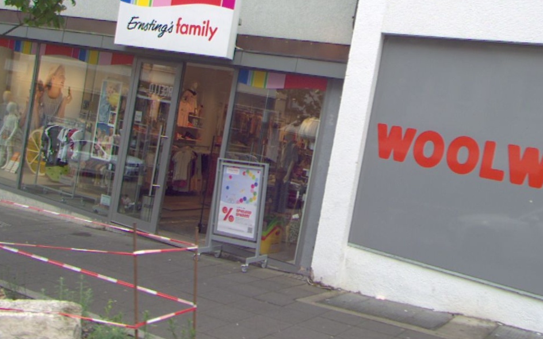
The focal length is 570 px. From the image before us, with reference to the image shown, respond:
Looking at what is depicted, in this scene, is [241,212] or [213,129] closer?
[241,212]

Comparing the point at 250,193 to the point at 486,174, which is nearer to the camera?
the point at 486,174

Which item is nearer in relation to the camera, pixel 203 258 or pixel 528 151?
pixel 528 151

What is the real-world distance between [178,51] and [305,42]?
1716 millimetres

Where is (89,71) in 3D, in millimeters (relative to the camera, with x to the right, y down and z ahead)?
(-3426, -1779, 10932)

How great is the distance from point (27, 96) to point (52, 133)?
2.48 metres

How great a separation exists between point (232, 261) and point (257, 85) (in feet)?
7.48

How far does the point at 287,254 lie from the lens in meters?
8.81

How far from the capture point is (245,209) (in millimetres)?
7320

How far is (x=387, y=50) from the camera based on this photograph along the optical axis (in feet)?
21.4

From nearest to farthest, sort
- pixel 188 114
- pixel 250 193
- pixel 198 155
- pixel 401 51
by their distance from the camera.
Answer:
pixel 401 51
pixel 250 193
pixel 198 155
pixel 188 114

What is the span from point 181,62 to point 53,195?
403 centimetres

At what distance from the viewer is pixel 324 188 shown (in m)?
7.04

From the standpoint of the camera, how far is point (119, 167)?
28.8 feet

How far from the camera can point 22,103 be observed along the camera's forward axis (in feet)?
38.7

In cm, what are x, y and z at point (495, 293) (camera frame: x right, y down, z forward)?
(234, 126, 581)

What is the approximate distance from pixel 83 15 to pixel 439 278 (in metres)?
6.84

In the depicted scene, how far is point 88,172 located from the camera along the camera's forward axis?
34.1 feet

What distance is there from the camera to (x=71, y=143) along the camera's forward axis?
9.60m

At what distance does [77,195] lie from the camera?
10253 mm

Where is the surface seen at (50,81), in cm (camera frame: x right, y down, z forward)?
(-430, -165, 1138)

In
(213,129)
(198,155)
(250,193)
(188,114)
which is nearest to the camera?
(250,193)

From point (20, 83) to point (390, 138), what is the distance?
842 centimetres
